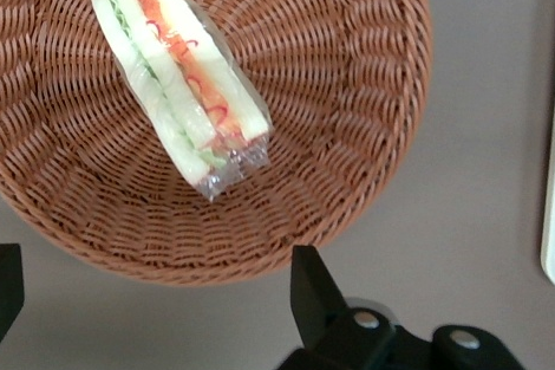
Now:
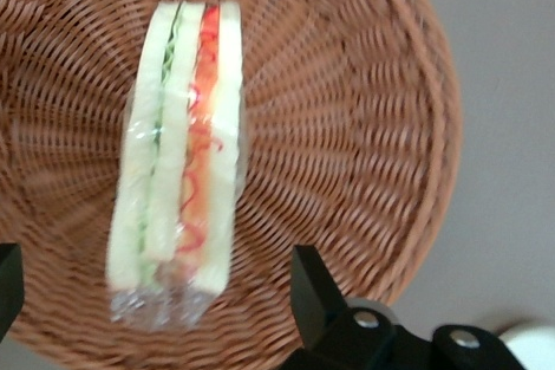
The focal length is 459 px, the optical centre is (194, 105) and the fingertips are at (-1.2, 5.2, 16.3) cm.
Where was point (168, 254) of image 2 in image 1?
[210, 135]
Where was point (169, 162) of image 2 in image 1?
[170, 80]
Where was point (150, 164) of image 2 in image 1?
[159, 92]
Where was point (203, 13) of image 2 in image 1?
out of view
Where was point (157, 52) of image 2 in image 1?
[112, 22]
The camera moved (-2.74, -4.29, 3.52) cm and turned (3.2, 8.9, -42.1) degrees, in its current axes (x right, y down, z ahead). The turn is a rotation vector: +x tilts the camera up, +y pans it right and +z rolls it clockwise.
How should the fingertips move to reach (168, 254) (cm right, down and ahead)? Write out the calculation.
Same point in image 1: (210, 135)
Lens distortion: small
Without the rotation = (210, 135) rotated by (-3.2, -8.9, 42.1) degrees = (111, 137)
Disparity in y = 137 - 254 = -117 px
Pixels from centre = 137 - 105 = 32 px
Depth = (focal length · move down - pixels from centre · move ahead) / disparity = (459 · (-4.29) - 32 · 3.52) / (-117) = (-1969.11 - 112.64) / (-117) = -2081.75 / (-117) = 17.8 cm
Right of the camera = (x - centre x) · depth / focal length = (168 - 194) · 17.8 / 459 = -1.0 cm
Down from the camera = (y - centre y) · depth / focal length = (254 - 105) · 17.8 / 459 = 5.8 cm
Offset = (right, down, depth) - fingertips = (-1.0, 5.8, 17.8) - (-1.2, 5.2, 16.3) = (0.2, 0.6, 1.5) cm
Between the fingers? maybe
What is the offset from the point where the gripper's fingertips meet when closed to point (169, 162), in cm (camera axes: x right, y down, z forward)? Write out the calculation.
Same point in image 1: (170, 80)
Lens distortion: small
Without the rotation = (170, 80) rotated by (-3.2, -8.9, 42.1) degrees = (118, 68)
Disparity in y = 68 - 162 = -94 px
Pixels from centre = 68 - 105 = -37 px
Depth = (focal length · move down - pixels from centre · move ahead) / disparity = (459 · (-4.29) - (-37) · 3.52) / (-94) = (-1969.11 - (-130.24)) / (-94) = -1838.87 / (-94) = 19.6 cm
Right of the camera = (x - centre x) · depth / focal length = (169 - 194) · 19.6 / 459 = -1.1 cm
Down from the camera = (y - centre y) · depth / focal length = (162 - 105) · 19.6 / 459 = 2.4 cm
Offset = (right, down, depth) - fingertips = (-1.1, 2.4, 19.6) - (-1.2, 5.2, 16.3) = (0.1, -2.8, 3.3) cm
Between the fingers? no
